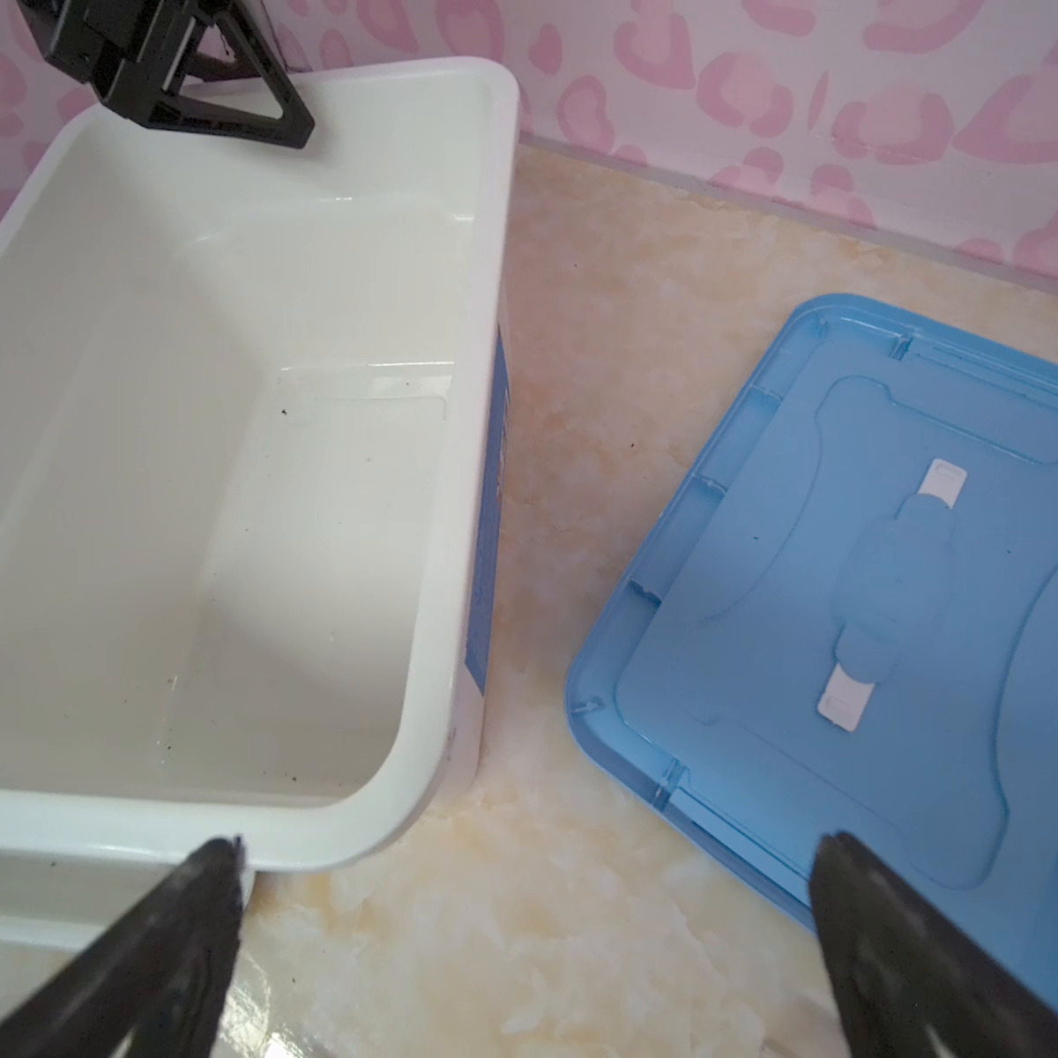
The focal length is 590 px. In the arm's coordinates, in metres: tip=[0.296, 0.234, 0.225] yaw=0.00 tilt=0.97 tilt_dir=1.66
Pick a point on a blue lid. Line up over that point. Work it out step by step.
Blue lid: at (931, 553)
Going straight down, the gripper lands at: (579, 872)
Error right in the image ~ 0.200 m
Error up in the image ~ 0.142 m
Image right, in the arm's axes = (cos(yaw), sin(yaw)) = (cos(0.00), sin(0.00)) = (1.000, 0.000)
Image up, in the arm's axes = (-sin(yaw), cos(yaw)) = (0.000, 1.000)
Move = error right * image right + error up * image up = 0.200 * (1.000, 0.000) + 0.142 * (0.000, 1.000) = (0.200, 0.142) m
New position = tip + move = (0.296, 0.234) + (0.200, 0.142) = (0.496, 0.376) m
Length of the move = sqrt(0.200**2 + 0.142**2) = 0.245 m
Lined up to begin with (within 0.02 m)? 0.245 >= 0.02, so no
